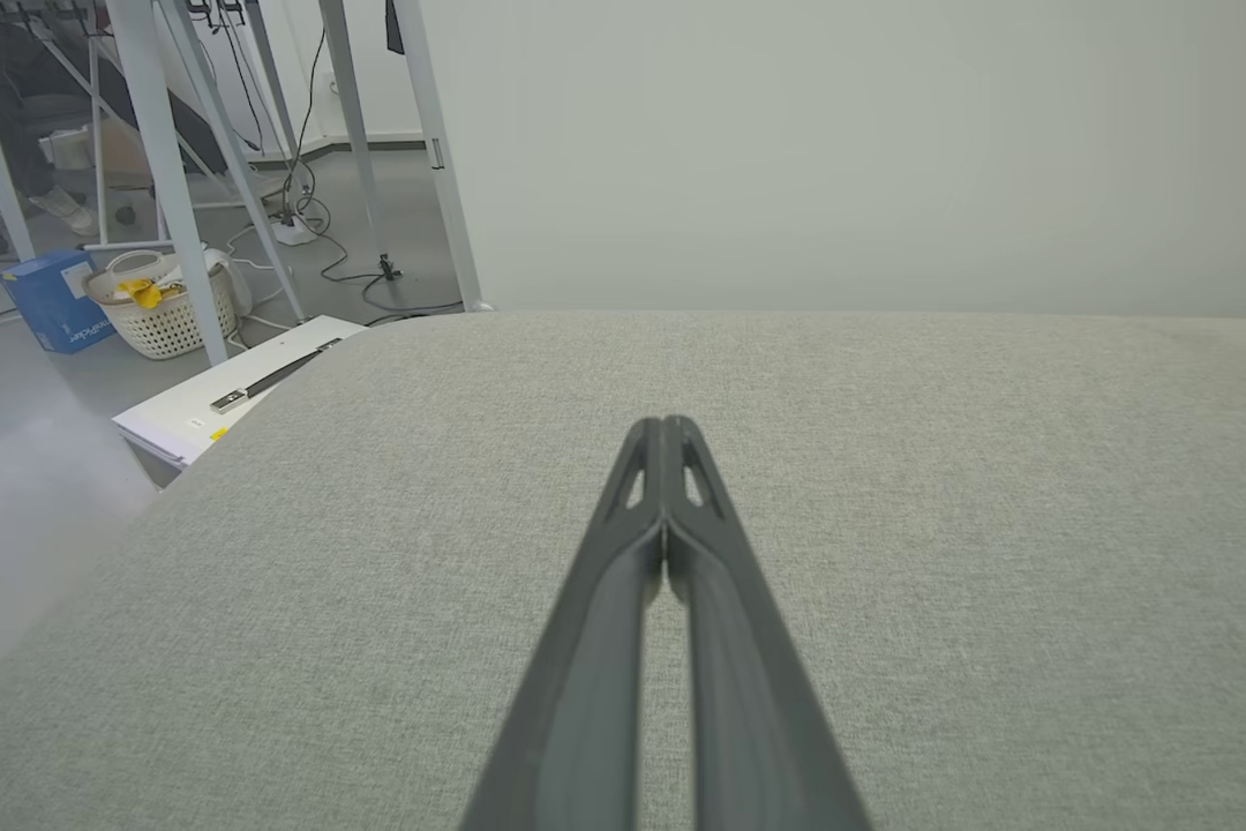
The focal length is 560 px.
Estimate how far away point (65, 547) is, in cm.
83.6
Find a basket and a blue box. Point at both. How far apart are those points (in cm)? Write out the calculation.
Basket: at (158, 330), depth ≈ 115.2 cm
Blue box: at (66, 319), depth ≈ 121.1 cm
Difference in the image plane ≈ 28.3 cm
Depth difference = 121.1 - 115.2 = 5.9 cm
Total distance = sqrt(difference in the image plane^2 + depth difference^2) = sqrt(28.3^2 + 5.9^2) = 28.9 cm
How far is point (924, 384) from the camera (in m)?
0.34
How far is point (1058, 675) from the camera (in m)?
0.19
